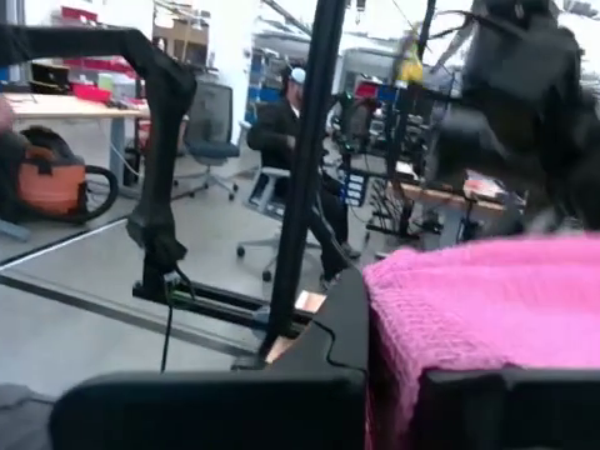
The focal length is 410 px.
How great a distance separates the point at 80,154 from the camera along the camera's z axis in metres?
3.523

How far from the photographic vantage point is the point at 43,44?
458 mm

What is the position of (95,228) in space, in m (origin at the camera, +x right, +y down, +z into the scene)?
(-1.491, 0.022, 3.004)

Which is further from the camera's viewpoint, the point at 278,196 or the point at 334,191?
the point at 278,196

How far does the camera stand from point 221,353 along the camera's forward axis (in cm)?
188.5

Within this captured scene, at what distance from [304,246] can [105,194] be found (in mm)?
3135

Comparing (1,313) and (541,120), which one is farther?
(1,313)

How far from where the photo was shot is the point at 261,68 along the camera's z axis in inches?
198.23

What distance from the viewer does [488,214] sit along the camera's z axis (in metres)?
1.994

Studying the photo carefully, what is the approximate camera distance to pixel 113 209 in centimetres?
338.7

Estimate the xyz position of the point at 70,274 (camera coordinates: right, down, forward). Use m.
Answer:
(-1.300, 0.280, 2.338)

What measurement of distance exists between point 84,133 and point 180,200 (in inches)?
39.56

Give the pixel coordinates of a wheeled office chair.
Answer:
[266, 189]

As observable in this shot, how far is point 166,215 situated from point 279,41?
4.801 m

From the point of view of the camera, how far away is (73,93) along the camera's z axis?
3.544 m

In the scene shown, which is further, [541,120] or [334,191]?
[334,191]

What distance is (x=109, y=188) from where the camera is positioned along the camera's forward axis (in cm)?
333.4

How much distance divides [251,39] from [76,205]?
10.071 feet
